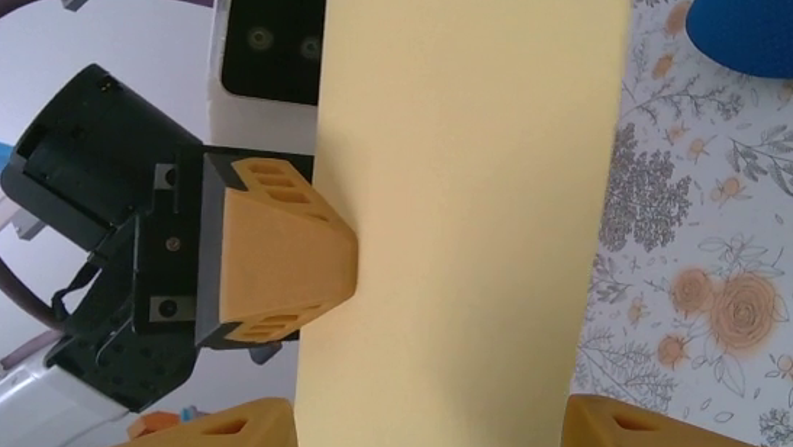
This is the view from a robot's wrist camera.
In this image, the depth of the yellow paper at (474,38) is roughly 11.3 cm.
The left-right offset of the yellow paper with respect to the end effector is 0.9 cm to the right.
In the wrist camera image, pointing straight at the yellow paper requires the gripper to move up.
